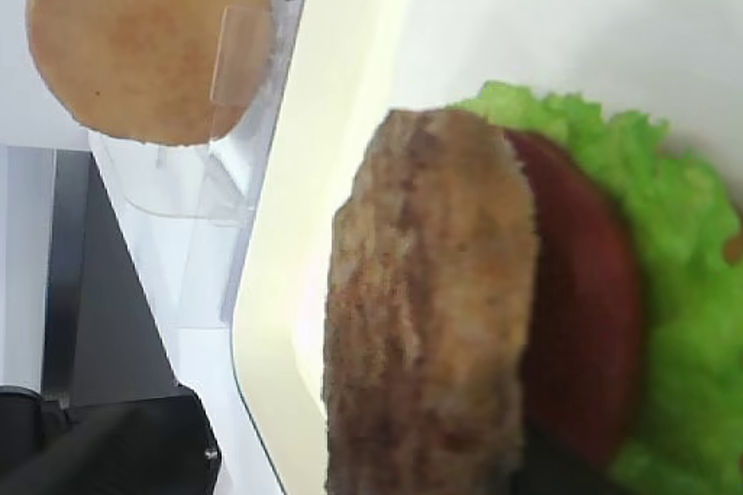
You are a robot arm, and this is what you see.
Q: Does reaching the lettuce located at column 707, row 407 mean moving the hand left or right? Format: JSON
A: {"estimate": "right"}
